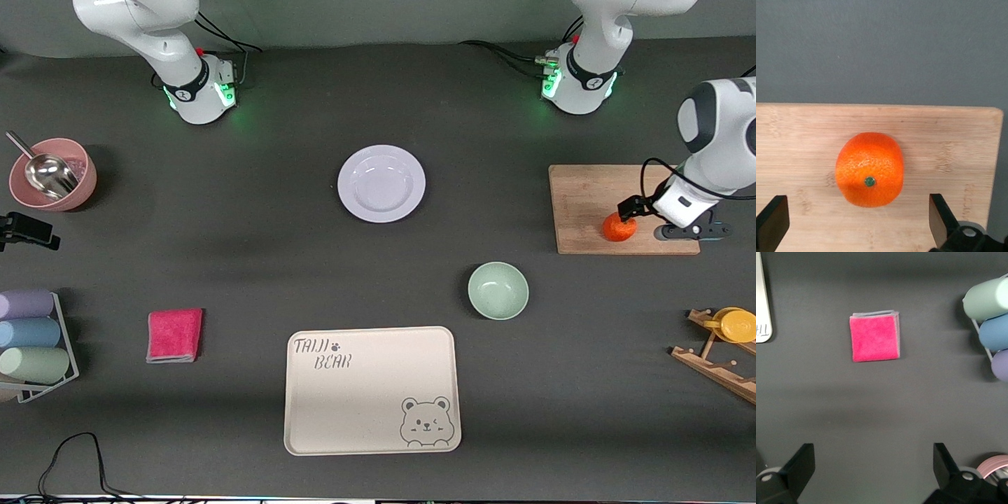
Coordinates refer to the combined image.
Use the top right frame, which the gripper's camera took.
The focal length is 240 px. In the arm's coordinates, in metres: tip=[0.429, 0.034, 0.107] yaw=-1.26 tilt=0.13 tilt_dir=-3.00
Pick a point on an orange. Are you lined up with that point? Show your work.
Orange: at (869, 170)
Going straight down, the gripper lands at: (864, 179)
Offset right in the picture ≈ 0.004 m
Offset up in the picture ≈ 0.008 m
Picture right, in the arm's axes = (cos(yaw), sin(yaw)) = (cos(-1.26), sin(-1.26)) = (0.306, -0.952)
Picture up, in the arm's axes = (-sin(yaw), cos(yaw)) = (0.952, 0.306)
Move = offset right · picture right + offset up · picture up = 0.004 · (0.306, -0.952) + 0.008 · (0.952, 0.306) = (0.009, -0.001) m
Goal = tip + move = (0.429, 0.034) + (0.009, -0.001) = (0.438, 0.033) m
Distance to move = √(0.009² + (-0.001)²) = 0.009 m
Lined up (within 0.02 m)? 0.009 < 0.02, so yes
